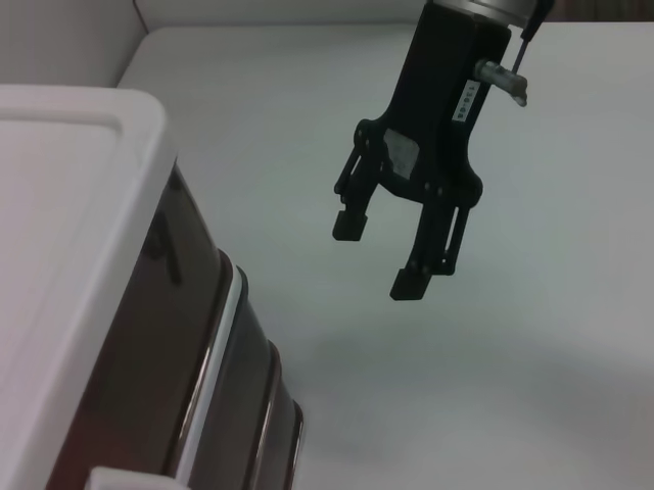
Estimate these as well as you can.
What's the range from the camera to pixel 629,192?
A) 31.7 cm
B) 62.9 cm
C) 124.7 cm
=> B)
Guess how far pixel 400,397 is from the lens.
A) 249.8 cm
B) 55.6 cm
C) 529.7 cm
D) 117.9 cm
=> B)
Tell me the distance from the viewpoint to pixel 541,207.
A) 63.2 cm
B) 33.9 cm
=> A)
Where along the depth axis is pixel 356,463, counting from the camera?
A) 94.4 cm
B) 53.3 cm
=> B)
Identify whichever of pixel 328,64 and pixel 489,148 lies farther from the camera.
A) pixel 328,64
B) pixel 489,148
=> A)
